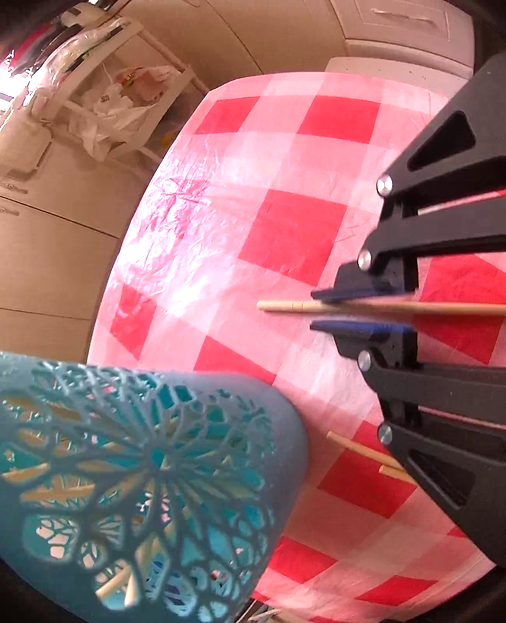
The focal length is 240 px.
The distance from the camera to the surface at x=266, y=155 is 18.1 cm.
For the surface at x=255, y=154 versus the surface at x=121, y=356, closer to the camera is the surface at x=255, y=154.
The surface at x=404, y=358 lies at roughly 6.7 cm from the camera.
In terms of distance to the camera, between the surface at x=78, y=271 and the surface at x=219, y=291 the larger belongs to the surface at x=78, y=271.
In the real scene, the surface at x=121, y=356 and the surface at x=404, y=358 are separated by 25.8 cm, point to point.
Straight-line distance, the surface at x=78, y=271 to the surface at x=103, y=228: 19.7 cm.
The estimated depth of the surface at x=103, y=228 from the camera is 75.2 cm.
